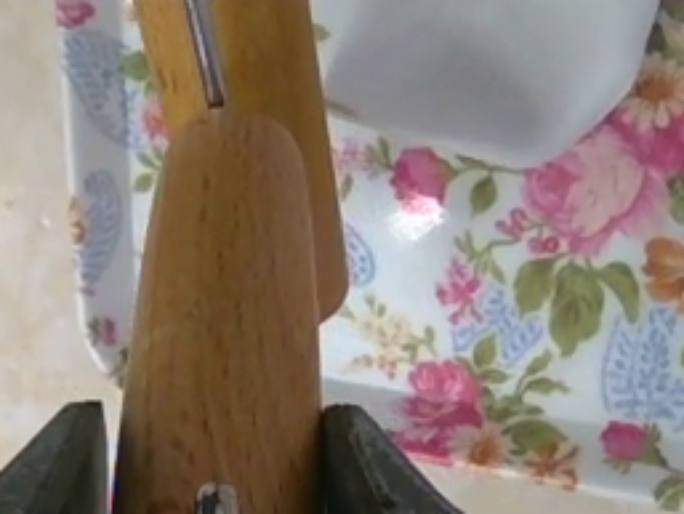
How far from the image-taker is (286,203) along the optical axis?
0.155 metres

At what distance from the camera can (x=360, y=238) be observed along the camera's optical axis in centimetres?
28.6

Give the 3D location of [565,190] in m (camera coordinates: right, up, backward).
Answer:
(0.049, 0.015, -0.261)

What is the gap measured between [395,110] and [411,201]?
1.43 inches

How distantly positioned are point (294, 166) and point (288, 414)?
0.046 meters

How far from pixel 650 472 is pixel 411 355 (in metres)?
0.063

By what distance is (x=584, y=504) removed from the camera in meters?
0.281

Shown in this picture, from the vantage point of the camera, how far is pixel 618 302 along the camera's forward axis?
263 mm

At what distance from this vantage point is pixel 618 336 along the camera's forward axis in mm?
265

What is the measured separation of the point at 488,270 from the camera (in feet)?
0.898

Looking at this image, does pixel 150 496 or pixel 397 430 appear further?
pixel 397 430

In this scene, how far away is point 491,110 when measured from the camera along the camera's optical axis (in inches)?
9.29

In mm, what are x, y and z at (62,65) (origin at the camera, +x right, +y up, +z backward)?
(-73, 50, -295)

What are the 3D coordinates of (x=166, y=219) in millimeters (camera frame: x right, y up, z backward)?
(-23, 5, -150)

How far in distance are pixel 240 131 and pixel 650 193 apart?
0.122 meters

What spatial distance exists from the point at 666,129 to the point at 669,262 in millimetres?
29

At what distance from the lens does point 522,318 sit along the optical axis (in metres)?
0.273

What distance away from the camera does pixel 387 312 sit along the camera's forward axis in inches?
11.36

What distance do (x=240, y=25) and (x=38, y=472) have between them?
3.39 inches
